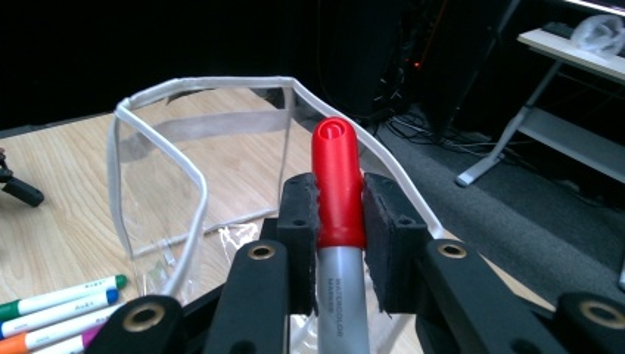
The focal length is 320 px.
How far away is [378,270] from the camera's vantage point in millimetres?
80

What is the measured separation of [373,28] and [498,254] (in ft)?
3.813

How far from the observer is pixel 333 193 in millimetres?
97

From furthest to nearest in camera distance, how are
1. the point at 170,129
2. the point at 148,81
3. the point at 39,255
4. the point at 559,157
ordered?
the point at 559,157, the point at 148,81, the point at 39,255, the point at 170,129

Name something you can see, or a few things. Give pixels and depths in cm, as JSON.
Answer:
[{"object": "marker", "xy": [338, 183], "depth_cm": 9.9}]

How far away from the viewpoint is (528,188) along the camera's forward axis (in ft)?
5.748

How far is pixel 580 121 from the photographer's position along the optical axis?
158.9cm

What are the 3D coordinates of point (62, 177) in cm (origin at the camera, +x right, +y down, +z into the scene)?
(-35.0, 0.1, 44.6)

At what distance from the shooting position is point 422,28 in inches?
73.97

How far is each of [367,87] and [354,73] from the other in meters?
0.104

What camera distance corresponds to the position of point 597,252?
1.454m

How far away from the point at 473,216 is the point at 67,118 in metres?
1.845

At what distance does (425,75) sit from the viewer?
1977mm

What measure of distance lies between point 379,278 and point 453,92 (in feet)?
6.361

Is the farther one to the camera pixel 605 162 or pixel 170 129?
pixel 605 162

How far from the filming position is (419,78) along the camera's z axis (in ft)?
6.591

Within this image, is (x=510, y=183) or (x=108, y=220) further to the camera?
(x=510, y=183)

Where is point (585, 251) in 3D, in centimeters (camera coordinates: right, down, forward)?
(125.2, 34.0, 145.3)
